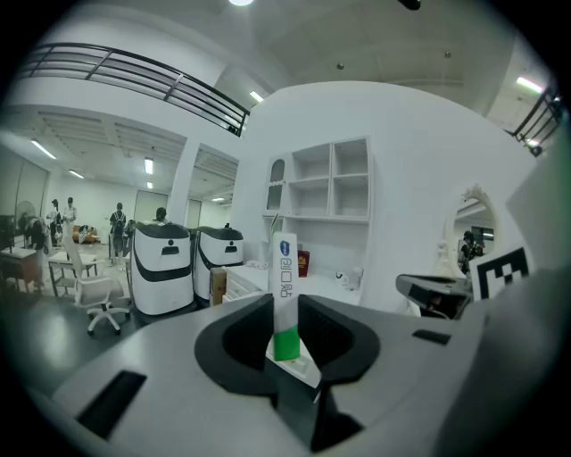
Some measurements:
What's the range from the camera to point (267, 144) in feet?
~6.4 ft
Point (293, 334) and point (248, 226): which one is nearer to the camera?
point (293, 334)
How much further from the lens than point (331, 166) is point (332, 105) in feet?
~0.9 ft
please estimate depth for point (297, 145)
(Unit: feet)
~5.1 ft
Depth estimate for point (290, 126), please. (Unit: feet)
~5.5 ft
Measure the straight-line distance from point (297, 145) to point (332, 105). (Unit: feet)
~2.3 ft
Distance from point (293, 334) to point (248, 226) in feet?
~6.6 ft
